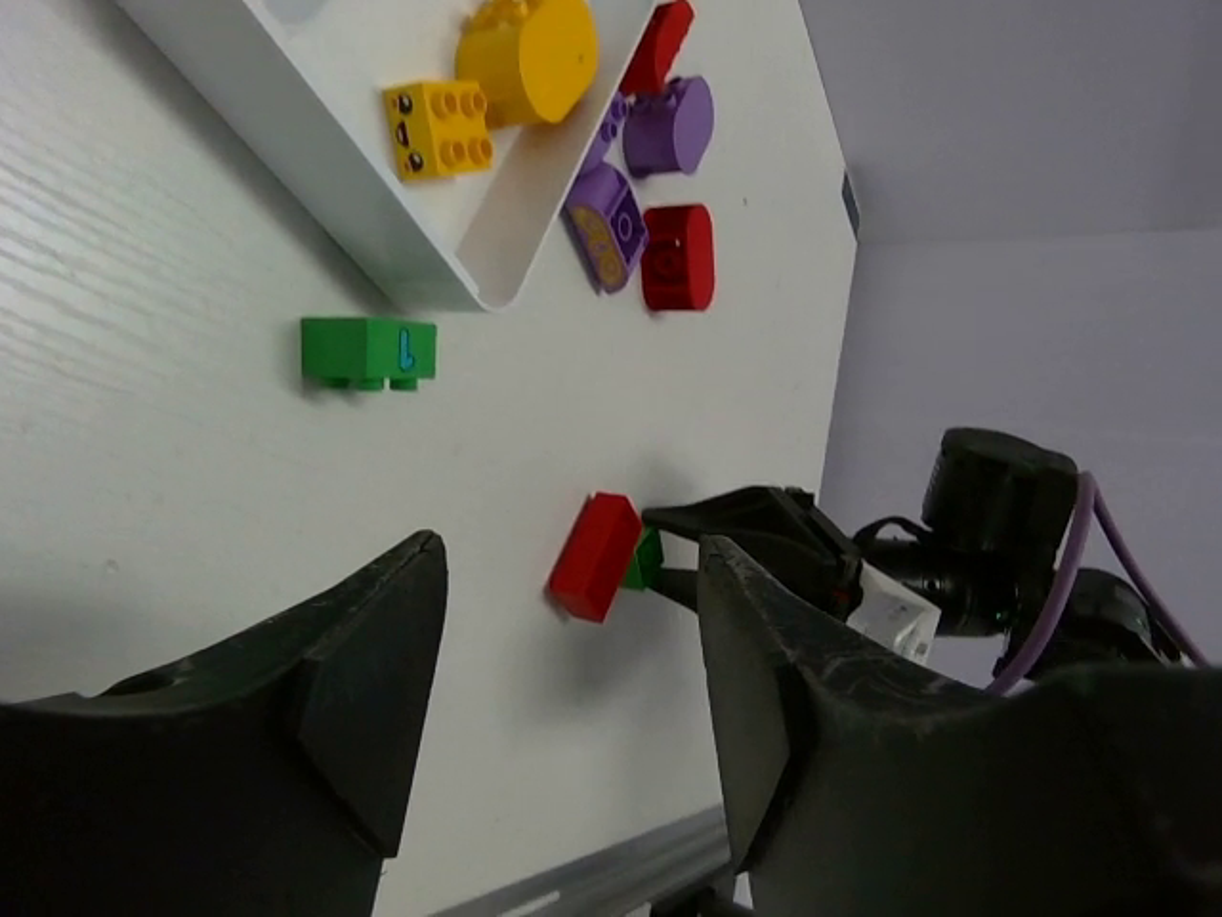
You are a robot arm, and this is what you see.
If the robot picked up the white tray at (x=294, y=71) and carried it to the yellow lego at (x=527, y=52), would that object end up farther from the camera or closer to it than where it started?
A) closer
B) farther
B
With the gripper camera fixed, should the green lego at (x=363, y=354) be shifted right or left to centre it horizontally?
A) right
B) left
A
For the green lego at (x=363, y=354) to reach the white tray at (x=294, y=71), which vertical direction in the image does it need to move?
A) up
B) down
A
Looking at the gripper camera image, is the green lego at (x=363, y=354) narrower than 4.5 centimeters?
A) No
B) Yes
B
